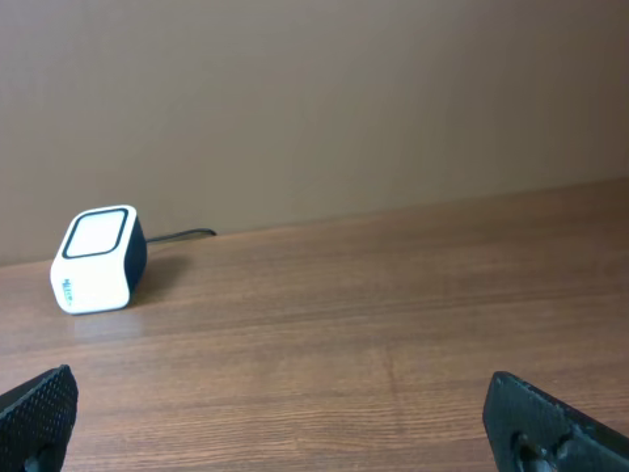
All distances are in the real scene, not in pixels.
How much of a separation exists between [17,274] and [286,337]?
46.3 cm

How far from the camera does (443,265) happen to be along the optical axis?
48.2 centimetres

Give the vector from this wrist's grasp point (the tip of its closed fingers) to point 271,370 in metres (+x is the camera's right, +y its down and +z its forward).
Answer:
(-0.029, 0.080, 0.266)

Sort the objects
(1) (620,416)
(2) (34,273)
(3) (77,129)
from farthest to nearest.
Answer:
1. (2) (34,273)
2. (3) (77,129)
3. (1) (620,416)

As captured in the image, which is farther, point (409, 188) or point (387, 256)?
point (409, 188)

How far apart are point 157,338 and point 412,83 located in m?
0.435

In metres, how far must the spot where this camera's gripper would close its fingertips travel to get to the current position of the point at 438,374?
0.274

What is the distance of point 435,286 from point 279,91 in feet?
1.016

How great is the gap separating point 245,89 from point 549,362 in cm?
44.3

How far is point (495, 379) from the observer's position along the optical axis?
96 millimetres

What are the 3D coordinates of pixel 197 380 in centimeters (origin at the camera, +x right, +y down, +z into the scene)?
(-10.1, 12.5, 35.8)

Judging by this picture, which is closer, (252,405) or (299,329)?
(252,405)

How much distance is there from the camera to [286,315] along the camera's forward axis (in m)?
0.430

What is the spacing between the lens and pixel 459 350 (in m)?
0.360

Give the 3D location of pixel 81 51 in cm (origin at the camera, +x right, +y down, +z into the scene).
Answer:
(-29.3, -23.2, 51.0)

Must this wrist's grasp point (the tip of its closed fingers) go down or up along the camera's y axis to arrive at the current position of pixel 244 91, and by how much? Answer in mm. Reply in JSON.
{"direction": "up", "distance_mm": 222}

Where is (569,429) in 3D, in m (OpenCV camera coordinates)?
(0.041, 0.031, 0.072)

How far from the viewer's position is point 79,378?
376 millimetres

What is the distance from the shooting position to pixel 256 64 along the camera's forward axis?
531 millimetres

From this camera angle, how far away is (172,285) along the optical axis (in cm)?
51.3

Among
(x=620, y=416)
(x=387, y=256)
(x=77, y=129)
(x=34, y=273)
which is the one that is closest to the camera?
(x=620, y=416)

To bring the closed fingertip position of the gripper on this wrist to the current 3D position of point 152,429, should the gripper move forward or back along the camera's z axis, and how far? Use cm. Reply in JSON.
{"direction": "forward", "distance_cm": 22.1}

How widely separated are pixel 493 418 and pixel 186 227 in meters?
0.584

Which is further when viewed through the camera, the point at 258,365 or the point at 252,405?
the point at 258,365

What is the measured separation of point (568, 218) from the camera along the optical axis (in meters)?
0.549

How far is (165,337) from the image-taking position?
0.420 m

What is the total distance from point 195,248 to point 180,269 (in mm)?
59
